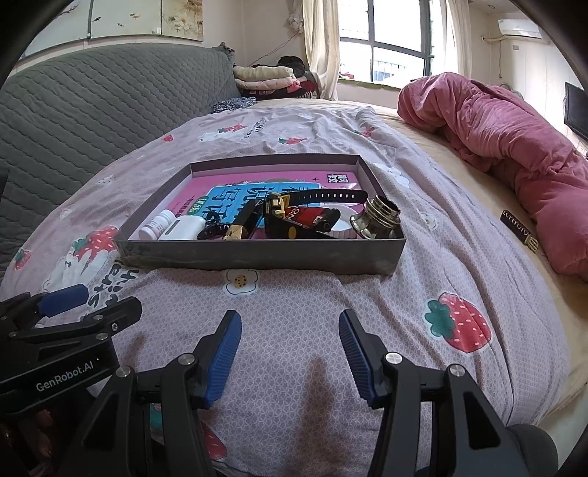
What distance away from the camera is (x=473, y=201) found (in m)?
0.304

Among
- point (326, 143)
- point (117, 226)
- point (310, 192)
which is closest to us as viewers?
point (310, 192)

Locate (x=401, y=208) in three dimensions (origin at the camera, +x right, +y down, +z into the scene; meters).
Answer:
(0.145, -0.064, 0.270)

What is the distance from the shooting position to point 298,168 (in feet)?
1.158

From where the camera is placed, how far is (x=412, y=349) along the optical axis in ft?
0.457

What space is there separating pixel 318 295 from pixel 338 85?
9.887 ft

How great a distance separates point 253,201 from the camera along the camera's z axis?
0.785ft

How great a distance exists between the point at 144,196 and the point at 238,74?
1798 millimetres

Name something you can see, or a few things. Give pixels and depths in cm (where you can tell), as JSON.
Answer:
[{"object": "metal cap", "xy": [377, 217], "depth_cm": 17.7}, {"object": "white pill bottle", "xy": [157, 226], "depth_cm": 22.0}, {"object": "grey quilted headboard", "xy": [92, 110]}, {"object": "white charger case", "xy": [183, 228], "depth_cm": 21.6}, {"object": "black-and-yellow watch", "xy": [279, 217], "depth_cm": 19.7}, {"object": "shallow grey box", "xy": [257, 255], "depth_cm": 18.9}]

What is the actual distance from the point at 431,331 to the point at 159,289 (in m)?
0.246

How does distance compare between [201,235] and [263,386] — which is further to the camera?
[201,235]

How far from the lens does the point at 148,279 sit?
0.197 metres

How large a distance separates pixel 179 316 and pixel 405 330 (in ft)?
0.603

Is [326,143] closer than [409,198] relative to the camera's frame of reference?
No

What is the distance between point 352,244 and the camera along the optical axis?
174mm

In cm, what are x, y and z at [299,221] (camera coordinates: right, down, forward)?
(0.7, -3.2, 20.2)

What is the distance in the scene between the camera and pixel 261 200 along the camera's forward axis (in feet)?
0.810

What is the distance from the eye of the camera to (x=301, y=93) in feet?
5.231
